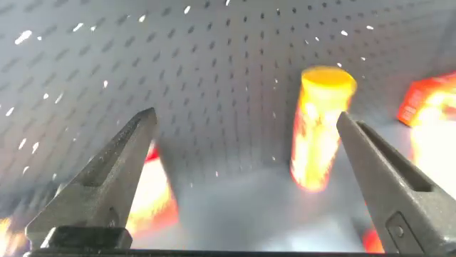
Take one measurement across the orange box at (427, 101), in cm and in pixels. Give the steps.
Actual size ≈ 9.9 cm
Endpoints: (422, 80), (432, 121)
Size in pixels = √((432 − 422)² + (121 − 80)²) = 42 px
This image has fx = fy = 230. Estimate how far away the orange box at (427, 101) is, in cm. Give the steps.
Distance from the camera = focal length × actual size ÷ size in pixels = 230 × 9.9 ÷ 42 = 54.2 cm
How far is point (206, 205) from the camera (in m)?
0.406
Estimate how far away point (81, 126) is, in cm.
33.1
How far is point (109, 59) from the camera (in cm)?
29.5
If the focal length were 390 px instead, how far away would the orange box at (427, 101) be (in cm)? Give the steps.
Distance from the camera = focal length × actual size ÷ size in pixels = 390 × 9.9 ÷ 42 = 91.9 cm
